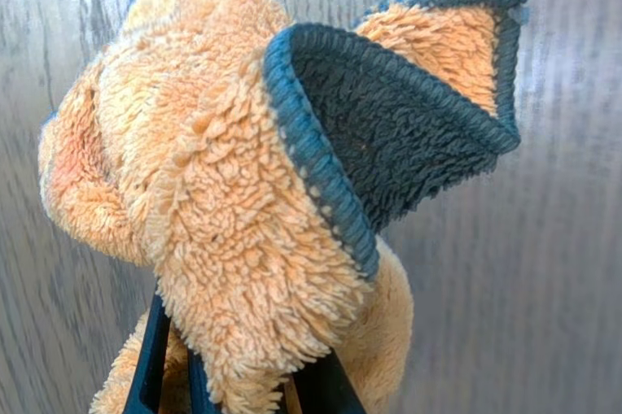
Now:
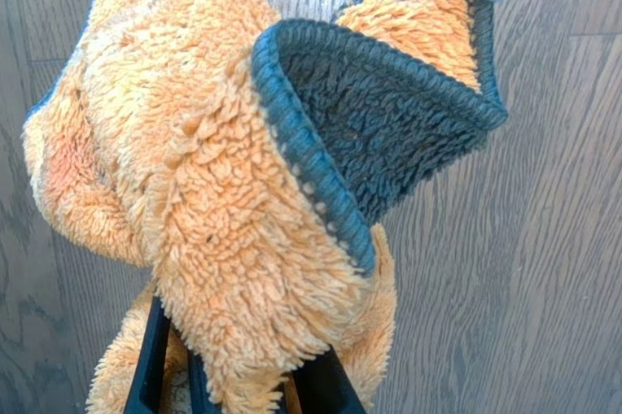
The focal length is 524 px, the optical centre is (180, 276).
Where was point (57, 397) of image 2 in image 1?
out of view
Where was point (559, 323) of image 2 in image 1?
out of view
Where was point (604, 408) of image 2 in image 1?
out of view
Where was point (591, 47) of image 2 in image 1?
out of view
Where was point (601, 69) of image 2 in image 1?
out of view
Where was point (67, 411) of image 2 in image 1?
out of view
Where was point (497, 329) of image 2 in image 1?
out of view
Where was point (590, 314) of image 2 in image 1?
out of view
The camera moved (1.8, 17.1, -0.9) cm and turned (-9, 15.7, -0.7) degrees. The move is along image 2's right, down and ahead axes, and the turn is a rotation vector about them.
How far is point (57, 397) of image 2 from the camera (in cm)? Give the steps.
In image 1: out of view, so can't triangulate
Depth ≈ 49.7 cm
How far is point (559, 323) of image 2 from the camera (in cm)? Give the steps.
In image 1: out of view, so can't triangulate
Depth ≈ 45.2 cm
